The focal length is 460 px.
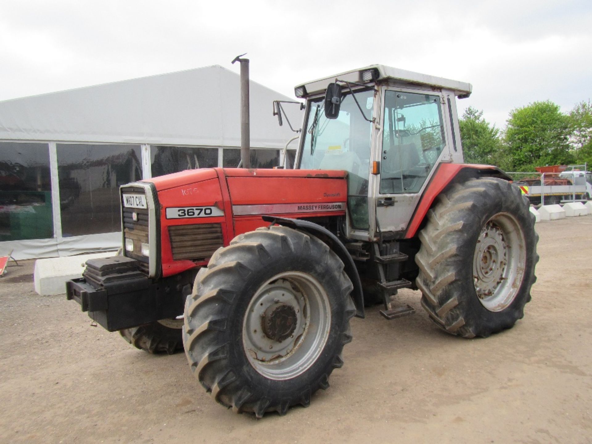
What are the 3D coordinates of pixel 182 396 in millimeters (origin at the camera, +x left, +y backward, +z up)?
(846, -3441, -1299)

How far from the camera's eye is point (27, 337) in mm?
4930

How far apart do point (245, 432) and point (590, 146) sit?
50400 mm

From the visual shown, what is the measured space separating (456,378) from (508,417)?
23.8 inches

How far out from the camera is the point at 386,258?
4250mm

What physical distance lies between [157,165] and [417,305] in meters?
7.12

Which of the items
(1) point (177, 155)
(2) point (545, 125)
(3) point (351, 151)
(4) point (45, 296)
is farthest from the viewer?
(2) point (545, 125)

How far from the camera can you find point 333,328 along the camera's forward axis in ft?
10.9

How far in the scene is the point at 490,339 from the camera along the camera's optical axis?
14.5 feet

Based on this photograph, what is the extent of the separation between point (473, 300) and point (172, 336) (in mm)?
2780

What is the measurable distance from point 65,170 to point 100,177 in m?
0.70

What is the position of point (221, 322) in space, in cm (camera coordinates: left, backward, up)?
(46, -284, -61)

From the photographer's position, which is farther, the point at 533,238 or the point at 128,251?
the point at 533,238

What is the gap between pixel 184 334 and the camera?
2.91 m

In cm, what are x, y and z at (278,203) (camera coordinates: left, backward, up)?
(15, -392, 16)

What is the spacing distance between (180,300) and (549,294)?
15.7 ft

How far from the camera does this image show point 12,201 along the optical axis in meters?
9.23

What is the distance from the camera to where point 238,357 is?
2912 millimetres

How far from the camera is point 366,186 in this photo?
14.0ft

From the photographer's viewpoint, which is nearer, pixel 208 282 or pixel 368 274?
pixel 208 282

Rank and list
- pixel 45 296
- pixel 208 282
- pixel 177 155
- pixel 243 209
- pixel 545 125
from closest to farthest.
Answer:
pixel 208 282 → pixel 243 209 → pixel 45 296 → pixel 177 155 → pixel 545 125

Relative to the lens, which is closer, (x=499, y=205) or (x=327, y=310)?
(x=327, y=310)

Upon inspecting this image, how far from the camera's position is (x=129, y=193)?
12.3 ft
